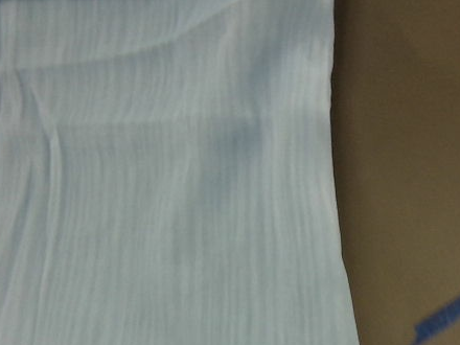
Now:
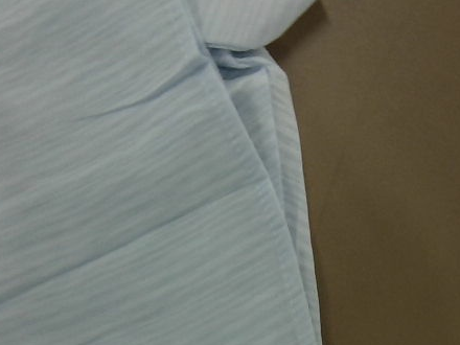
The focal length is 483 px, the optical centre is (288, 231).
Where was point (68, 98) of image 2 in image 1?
out of view
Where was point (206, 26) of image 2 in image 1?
out of view
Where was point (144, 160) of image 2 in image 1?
out of view
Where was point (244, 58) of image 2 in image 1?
out of view
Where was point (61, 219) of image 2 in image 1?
out of view
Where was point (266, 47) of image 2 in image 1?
out of view
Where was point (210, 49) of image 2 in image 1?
out of view
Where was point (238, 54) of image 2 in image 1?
out of view
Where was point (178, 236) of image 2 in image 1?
out of view
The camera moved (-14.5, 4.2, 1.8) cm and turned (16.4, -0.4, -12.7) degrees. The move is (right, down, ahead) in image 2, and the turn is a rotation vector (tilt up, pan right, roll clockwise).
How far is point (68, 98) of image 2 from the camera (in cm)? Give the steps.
Match in image 1: out of view, so can't triangulate
Estimated depth ≈ 21.9 cm
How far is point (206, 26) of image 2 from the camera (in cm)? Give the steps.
Match in image 1: out of view, so can't triangulate
Estimated depth ≈ 21.4 cm
